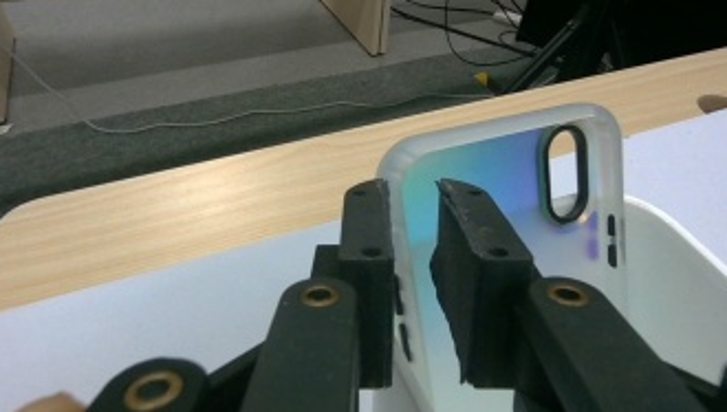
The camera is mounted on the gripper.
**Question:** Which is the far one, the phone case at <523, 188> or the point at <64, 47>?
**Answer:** point at <64, 47>

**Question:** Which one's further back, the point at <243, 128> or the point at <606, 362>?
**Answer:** point at <243, 128>

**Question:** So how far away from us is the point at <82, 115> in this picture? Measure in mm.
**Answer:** 1425

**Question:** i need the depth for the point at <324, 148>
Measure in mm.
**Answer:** 349

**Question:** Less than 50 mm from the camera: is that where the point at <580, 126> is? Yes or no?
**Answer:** no

